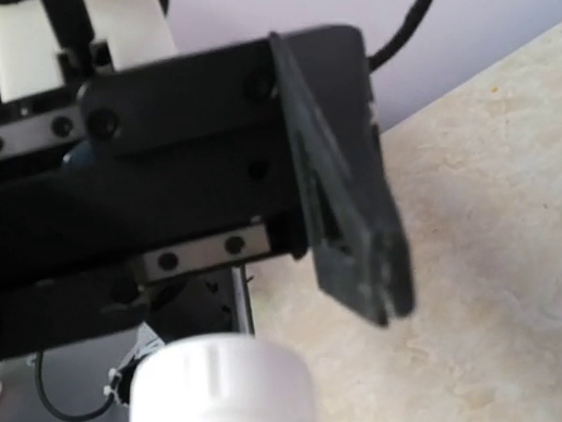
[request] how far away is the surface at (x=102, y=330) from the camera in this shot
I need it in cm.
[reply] 16.8 cm
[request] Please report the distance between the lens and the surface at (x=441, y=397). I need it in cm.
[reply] 38.6 cm
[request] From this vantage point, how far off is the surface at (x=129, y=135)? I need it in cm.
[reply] 15.5 cm
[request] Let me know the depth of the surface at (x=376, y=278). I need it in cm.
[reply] 10.0 cm
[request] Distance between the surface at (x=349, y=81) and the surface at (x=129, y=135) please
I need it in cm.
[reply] 5.7 cm
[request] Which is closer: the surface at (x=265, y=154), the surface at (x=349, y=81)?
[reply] the surface at (x=349, y=81)
